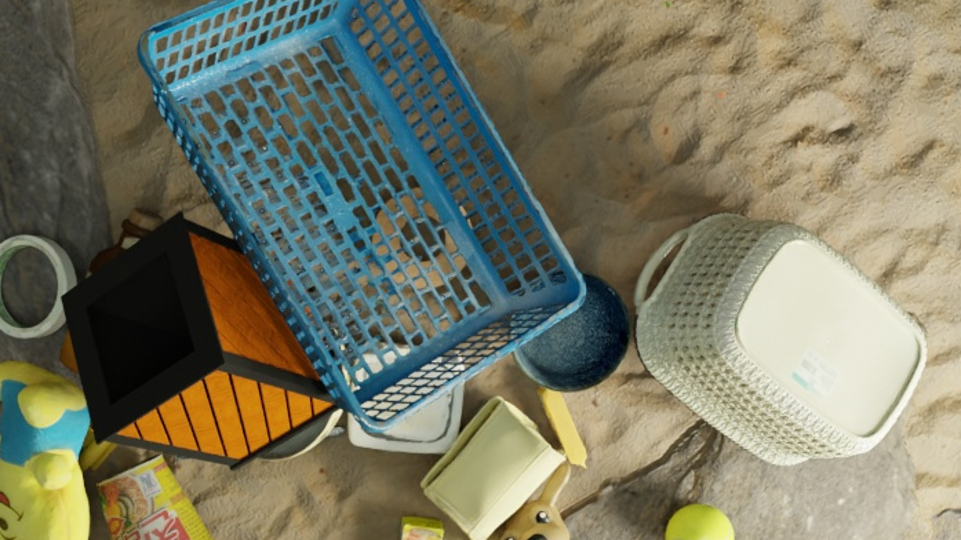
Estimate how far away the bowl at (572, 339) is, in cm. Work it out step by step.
Endpoints: (617, 293), (537, 383)
Actual size ≈ 11.3 cm
Apparent size = √((617 - 537)² + (383 - 293)²) = 120 px
Focal length ≈ 1270 px
Distance = focal length × actual size / apparent size = 1270 × 11.3 / 120 = 119.6 cm
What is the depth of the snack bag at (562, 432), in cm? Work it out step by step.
Endpoints: (548, 388), (581, 468)
Actual size ≈ 8.4 cm
Apparent size = √((581 - 548)² + (468 - 388)²) = 87 px
Distance = focal length × actual size / apparent size = 1270 × 8.4 / 87 = 122.6 cm
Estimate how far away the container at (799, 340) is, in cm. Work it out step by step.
Endpoints: (657, 249), (890, 429)
Actual size ≈ 26.7 cm
Apparent size = √((890 - 657)² + (429 - 249)²) = 294 px
Distance = focal length × actual size / apparent size = 1270 × 26.7 / 294 = 115.3 cm
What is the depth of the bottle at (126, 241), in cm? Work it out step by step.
Endpoints: (146, 209), (62, 364)
Actual size ≈ 16.1 cm
Apparent size = √((146 - 62)² + (364 - 209)²) = 176 px
Distance = focal length × actual size / apparent size = 1270 × 16.1 / 176 = 116.2 cm
